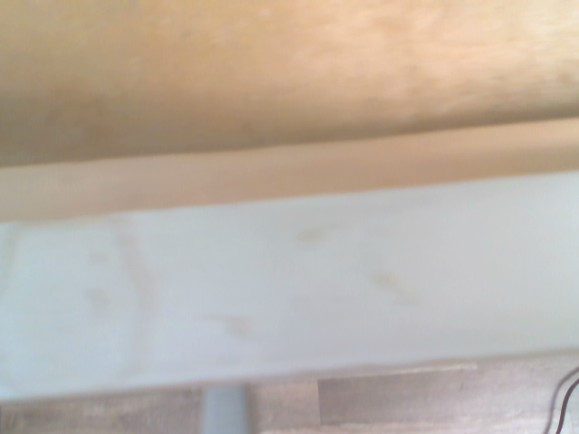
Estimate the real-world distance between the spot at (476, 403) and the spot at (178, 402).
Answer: The distance is about 45.6 centimeters.
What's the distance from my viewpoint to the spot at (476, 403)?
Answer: 84.5 centimeters, roughly.
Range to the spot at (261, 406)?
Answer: 85.1 centimeters, roughly.
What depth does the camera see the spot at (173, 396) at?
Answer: I'd say 85.7 centimeters.
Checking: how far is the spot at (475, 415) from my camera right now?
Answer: About 84.1 centimeters from the camera.
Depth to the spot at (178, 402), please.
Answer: Approximately 85.5 centimeters.
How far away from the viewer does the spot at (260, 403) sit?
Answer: Roughly 85.2 centimeters.
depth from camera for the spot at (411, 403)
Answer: About 84.7 centimeters.
